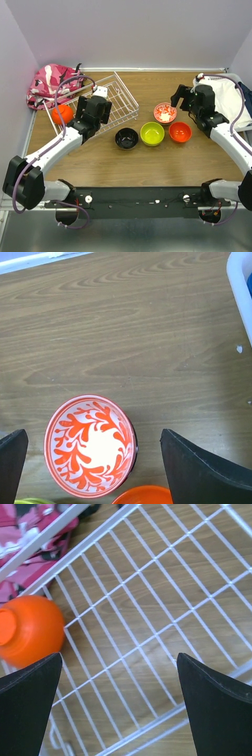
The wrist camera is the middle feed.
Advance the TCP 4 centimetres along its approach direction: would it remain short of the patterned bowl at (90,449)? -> yes
